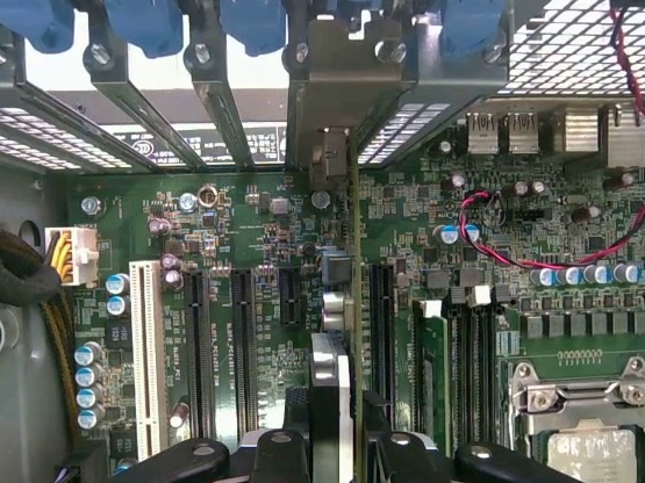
[INFO] the green motherboard at (x=231, y=267) → the metal bracket at (x=330, y=105) length: 11.0 cm
[INFO] measured depth of the gpu at (x=335, y=405): 12.8 cm
[INFO] farther one between the green motherboard at (x=231, y=267) and the metal bracket at (x=330, y=105): the green motherboard
[INFO] camera-to-spot at pixel (x=400, y=245) distance: 20.9 cm
[INFO] the spot at pixel (x=178, y=285) camera range: 19.5 cm
